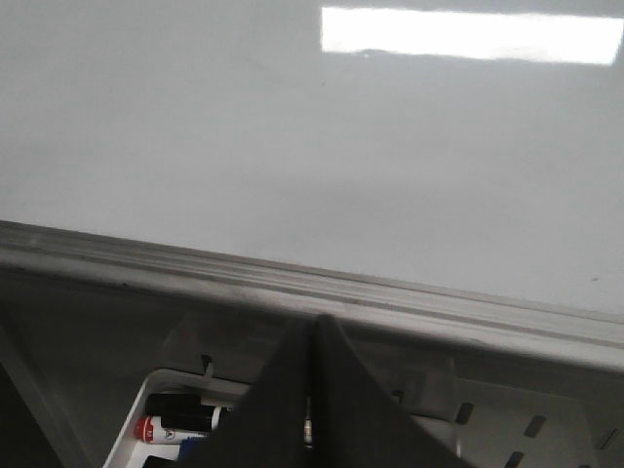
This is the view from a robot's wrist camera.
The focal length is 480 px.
Of the point at <76, 392> and the point at <37, 46>, the more distant from the viewpoint is the point at <76, 392>.
Between the point at <522, 113> and the point at <329, 69>, the distance is 8 cm.
The camera is separated from the point at <329, 69> by 20 cm.
The point at <502, 199> has a depth from the camera of 19 cm.
From the lens, the point at <522, 113> is about 19 cm away.
From where the picture was taken, the point at <360, 301> is about 18 cm away.
